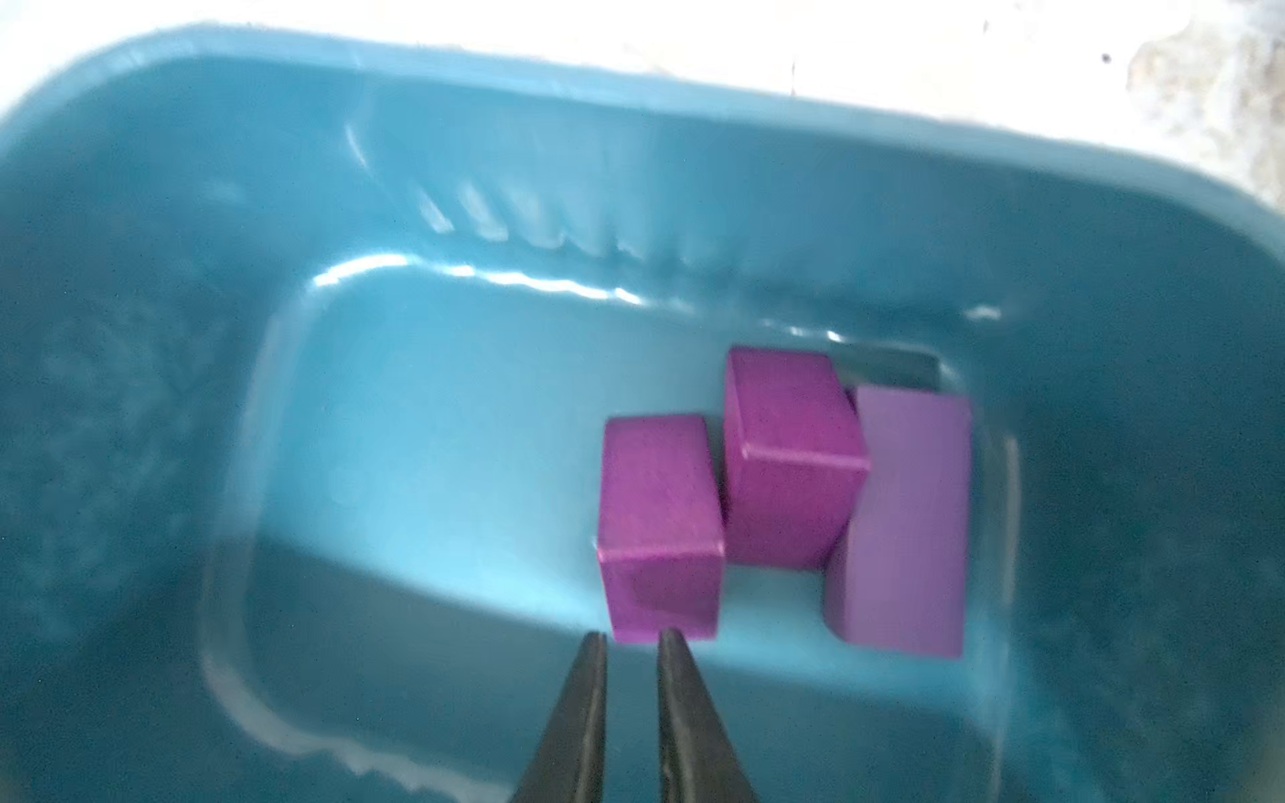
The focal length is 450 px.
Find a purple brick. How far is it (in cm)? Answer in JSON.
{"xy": [899, 564], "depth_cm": 10.8}
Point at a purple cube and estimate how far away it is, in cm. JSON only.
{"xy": [662, 561], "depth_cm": 10.0}
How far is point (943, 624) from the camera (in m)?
0.107
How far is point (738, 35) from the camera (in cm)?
14.5
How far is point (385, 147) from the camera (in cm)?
9.7
